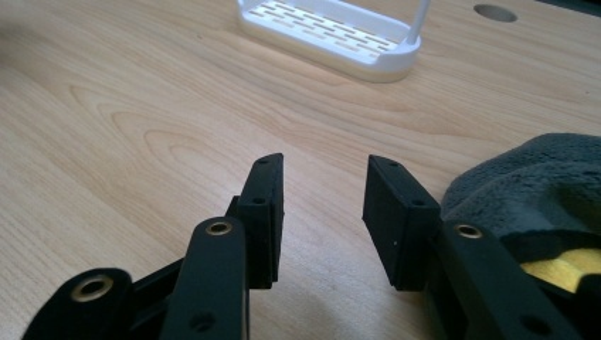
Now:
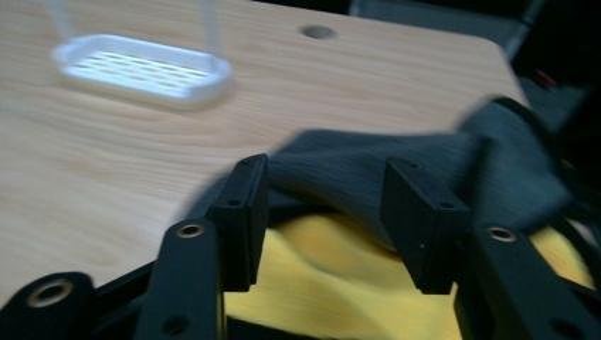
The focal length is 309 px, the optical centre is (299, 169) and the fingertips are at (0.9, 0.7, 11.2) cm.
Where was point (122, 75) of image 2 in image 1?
[298, 29]
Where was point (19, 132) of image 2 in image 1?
[202, 72]
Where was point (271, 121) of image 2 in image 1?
[467, 110]
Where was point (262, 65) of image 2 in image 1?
[440, 43]
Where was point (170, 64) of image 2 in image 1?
[346, 25]
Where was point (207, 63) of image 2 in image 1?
[391, 30]
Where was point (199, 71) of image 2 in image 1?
[379, 38]
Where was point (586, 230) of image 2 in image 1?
out of view
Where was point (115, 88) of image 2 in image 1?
[293, 42]
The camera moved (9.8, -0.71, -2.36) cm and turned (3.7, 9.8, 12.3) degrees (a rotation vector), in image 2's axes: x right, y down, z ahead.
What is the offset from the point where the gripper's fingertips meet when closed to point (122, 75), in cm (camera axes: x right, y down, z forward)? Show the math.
Same point in image 1: (298, 29)
Lens distortion: small
Without the rotation = (298, 29) rotated by (-3.7, -9.8, -12.3) degrees = (218, 58)
Shift in x = 218 - 122 = 96 px
Pixels from centre = 218 - 299 = -81 px
Depth = (focal length · move right - pixels from centre · move ahead) / shift = (309 · 9.8 - (-81) · (-2.36)) / 96 = (3028.2 - 191.16) / 96 = 2837.04 / 96 = 29.6 cm
Right of the camera ≈ -17.1 cm
Down from the camera ≈ -9.1 cm
From the fingertips = (right, down, depth) - fingertips = (-17.1, -9.1, 29.6) - (0.9, 0.7, 11.2) = (-18.0, -9.8, 18.4) cm
Between the fingers? no
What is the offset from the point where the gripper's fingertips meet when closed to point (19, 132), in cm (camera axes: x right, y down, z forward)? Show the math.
Same point in image 1: (202, 72)
Lens distortion: small
Without the rotation = (202, 72) rotated by (-3.7, -9.8, -12.3) degrees = (124, 117)
Shift in x = 124 - 19 = 105 px
Pixels from centre = 124 - 299 = -175 px
Depth = (focal length · move right - pixels from centre · move ahead) / shift = (309 · 9.8 - (-175) · (-2.36)) / 105 = (3028.2 - 413) / 105 = 2615.2 / 105 = 24.9 cm
Right of the camera ≈ -22.8 cm
Down from the camera ≈ -3.0 cm
From the fingertips = (right, down, depth) - fingertips = (-22.8, -3.0, 24.9) - (0.9, 0.7, 11.2) = (-23.7, -3.7, 13.7) cm
Between the fingers? no
